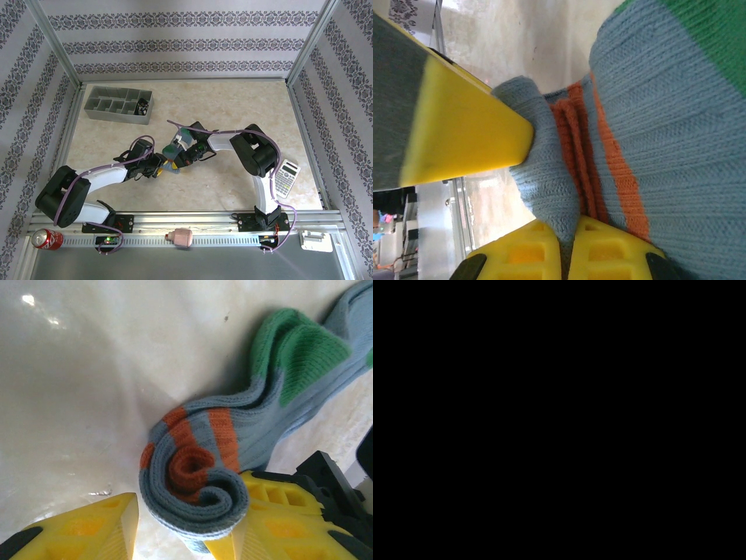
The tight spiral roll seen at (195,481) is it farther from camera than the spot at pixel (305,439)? no
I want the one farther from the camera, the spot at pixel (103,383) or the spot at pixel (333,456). the spot at pixel (333,456)
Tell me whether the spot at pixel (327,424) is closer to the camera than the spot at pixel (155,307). no
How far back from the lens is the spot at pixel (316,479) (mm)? 154 mm
